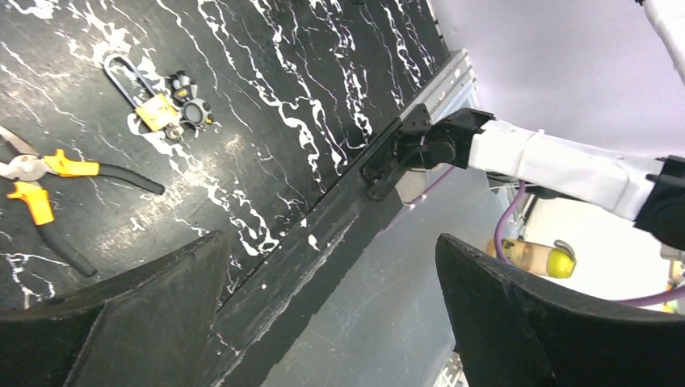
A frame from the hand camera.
### Before grasping the brass padlock at (157, 112), does the gripper need to go left?
[A] No
[B] Yes
B

### Tell me how much farther the gripper must advance to line up with the brass padlock at (157, 112).
[A] 30.2 cm
[B] 19.9 cm
B

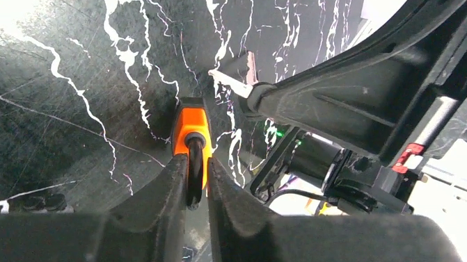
### Before grasping the key at (229, 83), does the gripper need to go left?
[A] No
[B] Yes
A

### Tell me how much farther the gripper must advance to line up with the key at (229, 83).
[A] 16.8 cm
[B] 7.8 cm
B

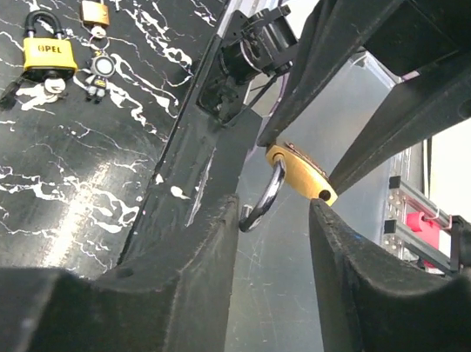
### Before grasping the brass padlock at (306, 178), does the gripper need to go left?
[A] No
[B] Yes
A

### Tell me how much farther the gripper must advance to line up with the brass padlock at (306, 178).
1.6 cm

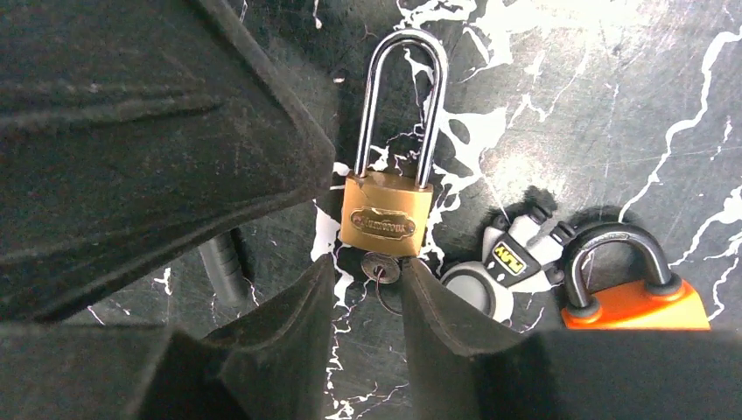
### Before grasping the padlock at (388, 200), does the gripper need to go left?
[A] Yes
[B] No
B

